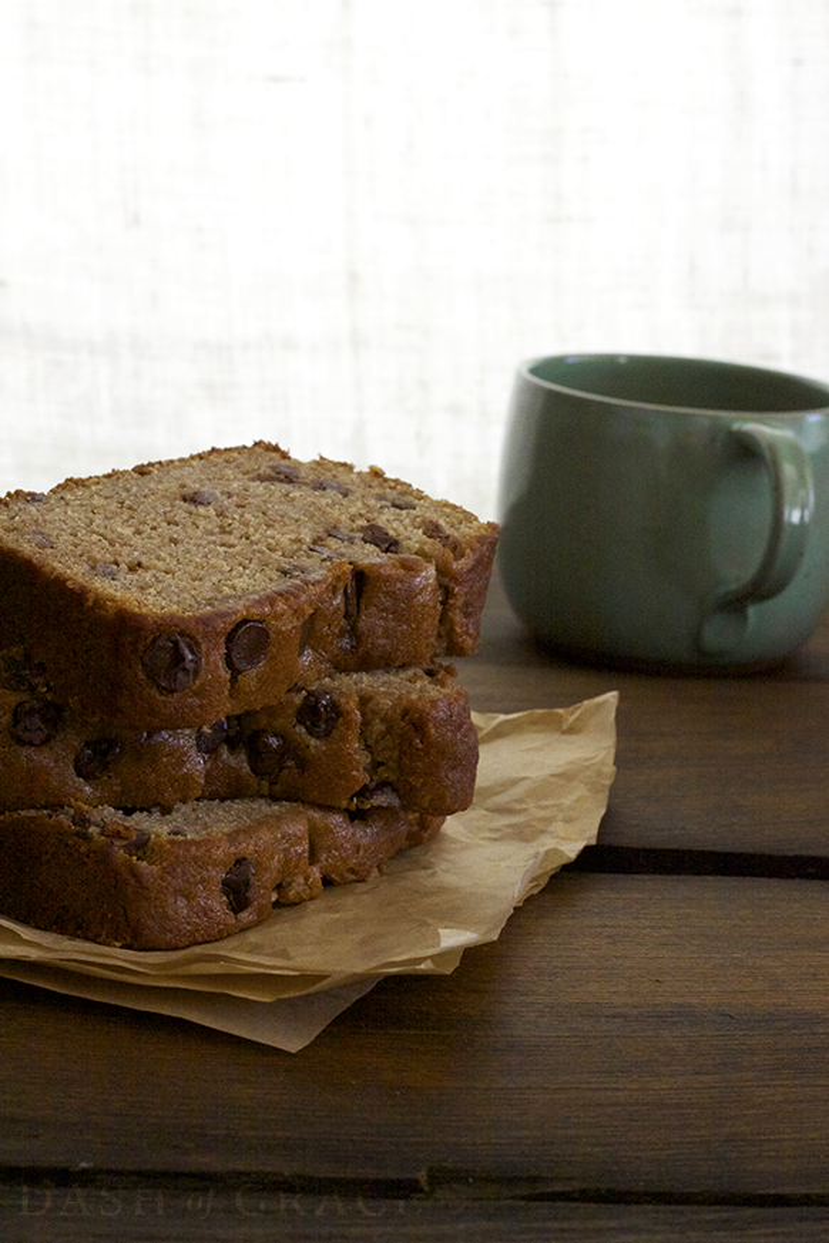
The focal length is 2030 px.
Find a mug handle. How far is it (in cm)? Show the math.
Location: (778, 543)
Edges: (727, 651), (792, 437)
Apparent size = sqrt((792 - 727)^2 + (651 - 437)^2) = 224 px
Real size: about 6.2 cm
Distance = focal length * real size / apparent size = 2030 * 6.2 / 224 = 56.2 cm
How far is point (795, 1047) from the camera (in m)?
0.415
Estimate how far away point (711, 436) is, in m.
0.569
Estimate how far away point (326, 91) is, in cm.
75.0
